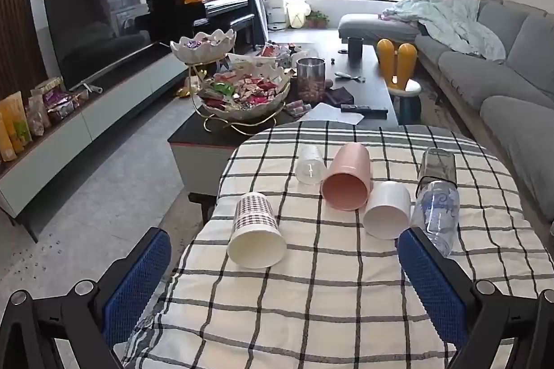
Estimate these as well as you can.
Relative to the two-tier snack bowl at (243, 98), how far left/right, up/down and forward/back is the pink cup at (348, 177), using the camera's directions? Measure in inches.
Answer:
8.4 inches to the right, 7.5 inches down and 14.7 inches back.
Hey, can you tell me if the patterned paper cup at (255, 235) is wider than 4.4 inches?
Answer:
No.
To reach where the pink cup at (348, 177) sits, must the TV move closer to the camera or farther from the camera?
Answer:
Closer.
